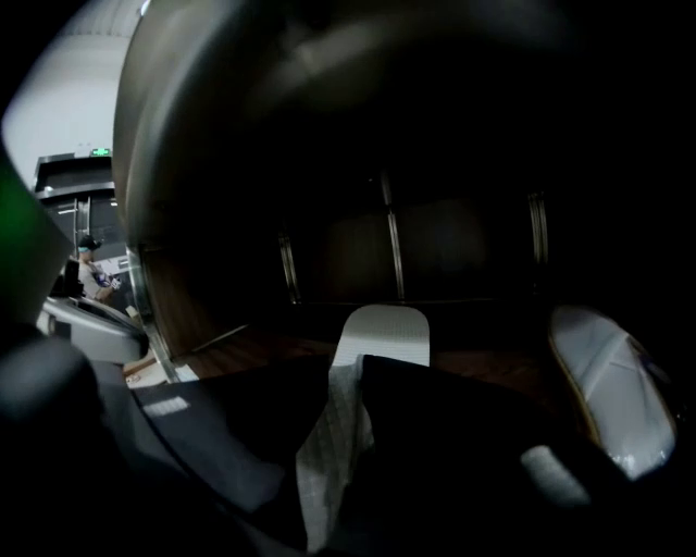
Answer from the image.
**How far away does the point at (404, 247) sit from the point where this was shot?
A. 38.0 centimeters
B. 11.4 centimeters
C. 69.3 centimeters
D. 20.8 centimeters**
A.

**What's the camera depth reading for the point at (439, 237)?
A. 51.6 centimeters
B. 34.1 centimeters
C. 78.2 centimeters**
B.

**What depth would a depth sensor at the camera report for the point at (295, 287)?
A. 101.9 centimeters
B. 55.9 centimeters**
B.

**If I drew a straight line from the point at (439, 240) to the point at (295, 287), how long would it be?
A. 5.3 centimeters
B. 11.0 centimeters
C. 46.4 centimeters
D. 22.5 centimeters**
C.

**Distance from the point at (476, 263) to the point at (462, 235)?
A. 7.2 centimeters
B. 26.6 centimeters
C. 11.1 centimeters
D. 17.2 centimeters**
A.

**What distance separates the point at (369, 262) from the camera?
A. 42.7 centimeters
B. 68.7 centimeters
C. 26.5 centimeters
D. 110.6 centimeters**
A.

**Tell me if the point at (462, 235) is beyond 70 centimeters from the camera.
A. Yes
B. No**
B.

